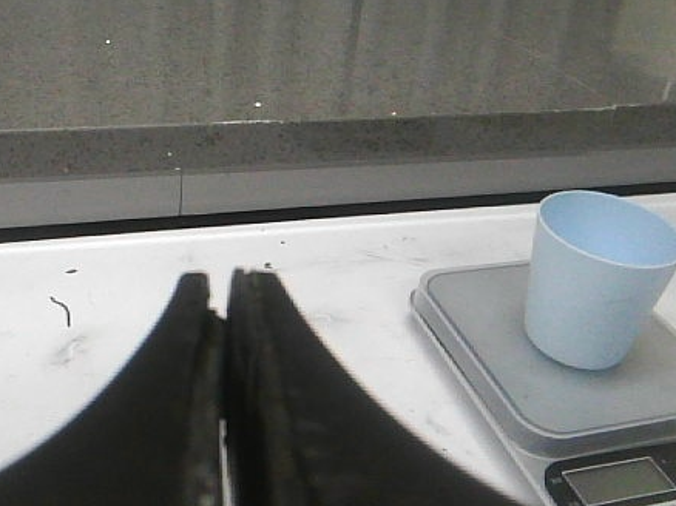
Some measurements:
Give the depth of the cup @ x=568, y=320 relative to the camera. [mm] 427 mm
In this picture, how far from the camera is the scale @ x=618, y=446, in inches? 16.2 in
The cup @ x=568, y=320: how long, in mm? 101 mm
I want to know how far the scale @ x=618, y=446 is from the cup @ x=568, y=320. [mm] 70 mm
